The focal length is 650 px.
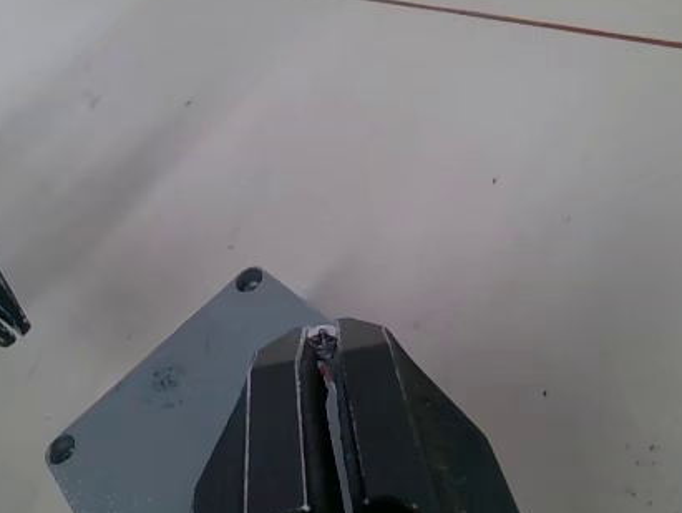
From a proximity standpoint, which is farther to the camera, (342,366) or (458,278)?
(458,278)

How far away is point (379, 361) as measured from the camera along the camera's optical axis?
0.263 ft

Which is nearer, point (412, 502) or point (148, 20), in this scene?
point (412, 502)

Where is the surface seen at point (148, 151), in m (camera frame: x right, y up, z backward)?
(-0.081, 0.044, -0.270)

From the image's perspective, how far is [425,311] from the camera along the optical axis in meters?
0.184

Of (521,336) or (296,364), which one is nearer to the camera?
(296,364)

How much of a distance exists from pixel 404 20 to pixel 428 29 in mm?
15

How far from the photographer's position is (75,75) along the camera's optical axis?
340mm

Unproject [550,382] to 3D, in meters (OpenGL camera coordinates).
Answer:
(0.051, -0.031, -0.162)

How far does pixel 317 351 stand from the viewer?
10.0 centimetres

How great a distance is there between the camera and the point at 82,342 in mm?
205

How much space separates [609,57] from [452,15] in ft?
0.238

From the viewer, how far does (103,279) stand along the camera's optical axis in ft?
0.731

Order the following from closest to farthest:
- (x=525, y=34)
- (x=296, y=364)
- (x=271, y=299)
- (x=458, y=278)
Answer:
(x=296, y=364) → (x=271, y=299) → (x=458, y=278) → (x=525, y=34)

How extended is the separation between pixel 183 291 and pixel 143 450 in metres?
0.097

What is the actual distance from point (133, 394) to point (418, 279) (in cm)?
9.4

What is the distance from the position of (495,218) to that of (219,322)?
102mm

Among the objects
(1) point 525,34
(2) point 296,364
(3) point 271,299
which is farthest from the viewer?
(1) point 525,34

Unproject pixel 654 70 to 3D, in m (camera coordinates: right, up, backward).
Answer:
(0.107, 0.063, -0.237)

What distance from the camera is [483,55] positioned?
0.264 metres

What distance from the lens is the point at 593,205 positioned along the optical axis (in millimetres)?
200

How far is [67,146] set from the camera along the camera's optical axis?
290 mm

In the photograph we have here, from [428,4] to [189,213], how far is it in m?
0.150
